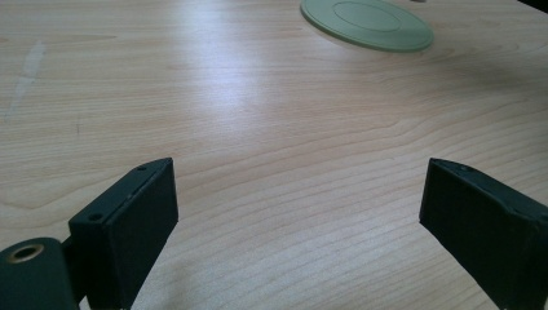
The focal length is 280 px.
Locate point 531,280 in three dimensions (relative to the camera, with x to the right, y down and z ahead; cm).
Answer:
(5.6, 2.7, 6.1)

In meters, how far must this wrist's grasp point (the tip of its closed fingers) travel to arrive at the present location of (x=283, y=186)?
0.04

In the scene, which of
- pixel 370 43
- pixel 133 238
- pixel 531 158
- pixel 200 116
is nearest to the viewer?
pixel 133 238

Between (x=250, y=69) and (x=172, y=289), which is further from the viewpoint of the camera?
(x=250, y=69)

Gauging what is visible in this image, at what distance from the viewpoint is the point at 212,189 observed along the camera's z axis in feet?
0.47

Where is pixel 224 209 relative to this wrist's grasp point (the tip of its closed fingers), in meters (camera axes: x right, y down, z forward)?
(-0.034, 0.019, 0.024)

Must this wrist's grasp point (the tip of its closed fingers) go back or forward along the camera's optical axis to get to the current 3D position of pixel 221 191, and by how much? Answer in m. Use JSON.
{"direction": "forward", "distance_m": 0.031}

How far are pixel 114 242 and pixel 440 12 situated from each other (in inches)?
19.39

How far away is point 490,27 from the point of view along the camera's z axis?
0.39 m

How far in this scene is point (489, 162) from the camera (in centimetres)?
19.1

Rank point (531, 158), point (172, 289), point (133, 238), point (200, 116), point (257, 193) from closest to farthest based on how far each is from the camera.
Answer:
point (133, 238), point (172, 289), point (257, 193), point (200, 116), point (531, 158)

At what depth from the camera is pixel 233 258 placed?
0.12 m

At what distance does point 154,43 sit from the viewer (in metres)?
0.23

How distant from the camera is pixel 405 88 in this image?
0.24 meters

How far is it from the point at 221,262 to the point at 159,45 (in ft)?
0.62

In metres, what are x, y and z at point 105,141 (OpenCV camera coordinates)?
(-0.094, -0.008, 0.155)

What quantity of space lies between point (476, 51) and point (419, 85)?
0.14m

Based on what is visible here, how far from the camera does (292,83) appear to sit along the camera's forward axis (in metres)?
0.22

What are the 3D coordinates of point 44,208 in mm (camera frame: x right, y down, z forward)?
(-103, 24, 125)

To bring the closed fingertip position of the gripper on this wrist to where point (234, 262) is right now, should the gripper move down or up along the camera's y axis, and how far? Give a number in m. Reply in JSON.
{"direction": "down", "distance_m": 0.039}

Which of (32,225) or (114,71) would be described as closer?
(32,225)

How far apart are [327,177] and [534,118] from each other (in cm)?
21.4

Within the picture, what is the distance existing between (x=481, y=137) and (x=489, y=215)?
175 millimetres

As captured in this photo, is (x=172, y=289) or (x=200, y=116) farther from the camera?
(x=200, y=116)

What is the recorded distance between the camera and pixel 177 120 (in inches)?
6.87

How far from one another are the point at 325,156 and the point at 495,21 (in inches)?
16.89

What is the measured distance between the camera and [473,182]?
0.08 metres
